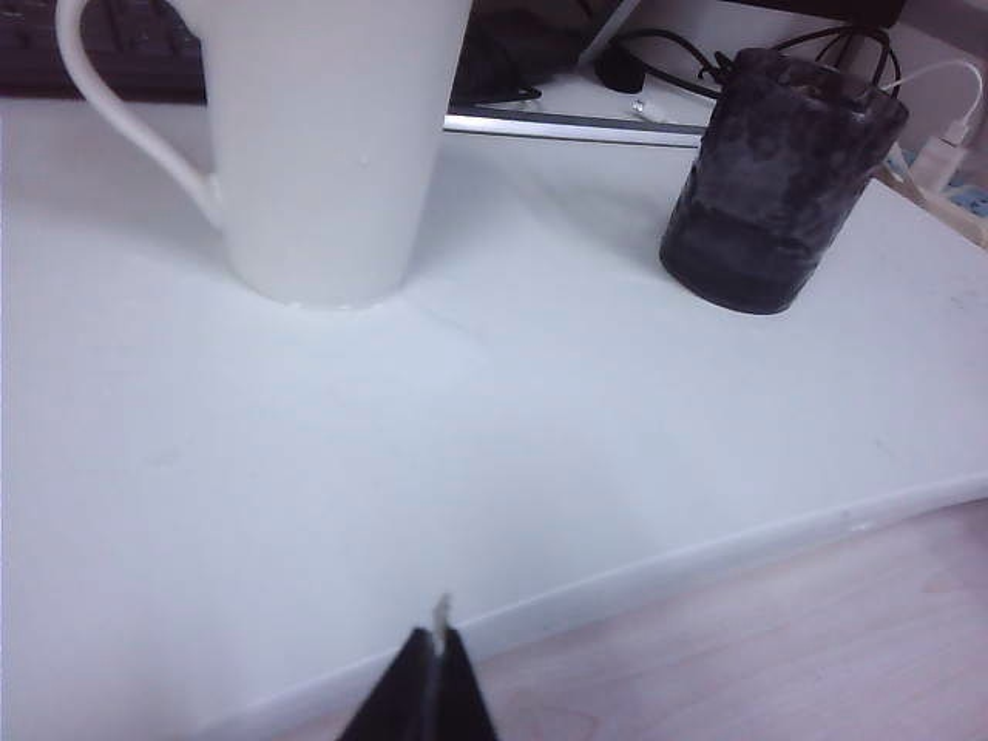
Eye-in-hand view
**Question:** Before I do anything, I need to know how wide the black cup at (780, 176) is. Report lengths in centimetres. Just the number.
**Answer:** 6.9

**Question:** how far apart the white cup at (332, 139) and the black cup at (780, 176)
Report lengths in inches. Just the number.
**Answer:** 7.1

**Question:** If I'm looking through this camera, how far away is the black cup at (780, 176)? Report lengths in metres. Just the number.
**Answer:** 0.288

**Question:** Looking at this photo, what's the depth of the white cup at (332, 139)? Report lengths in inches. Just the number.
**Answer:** 8.5

